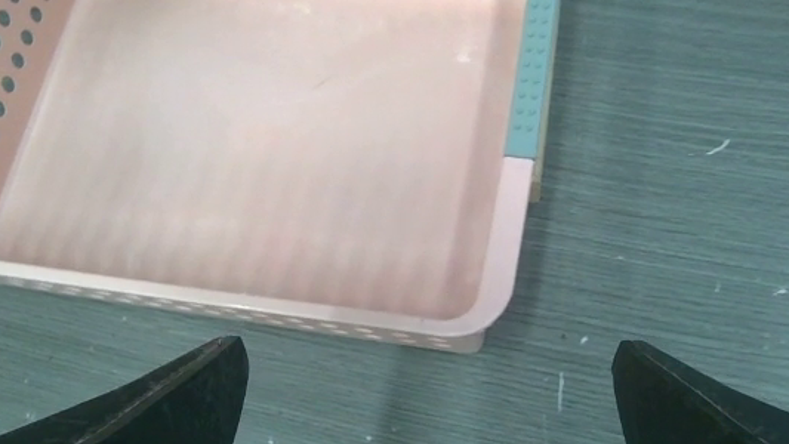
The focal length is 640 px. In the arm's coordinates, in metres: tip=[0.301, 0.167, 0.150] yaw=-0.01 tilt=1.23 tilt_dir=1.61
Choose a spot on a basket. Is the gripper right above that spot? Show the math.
Basket: at (230, 139)
Spot straight below the gripper: (477, 426)
Offset right in the image ≈ -0.123 m
Offset up in the image ≈ 0.148 m
Image right, in the arm's axes = (cos(yaw), sin(yaw)) = (cos(-0.01), sin(-0.01)) = (1.000, -0.010)
Image up, in the arm's axes = (-sin(yaw), cos(yaw)) = (0.010, 1.000)
Move = offset right × image right + offset up × image up = -0.123 × (1.000, -0.010) + 0.148 × (0.010, 1.000) = (-0.122, 0.149) m
Target = tip + move = (0.301, 0.167) + (-0.122, 0.149) = (0.179, 0.316) m
Distance to move = √((-0.122)² + 0.149²) = 0.193 m
Lined up (within 0.02 m)? 0.193 ≥ 0.02, so no
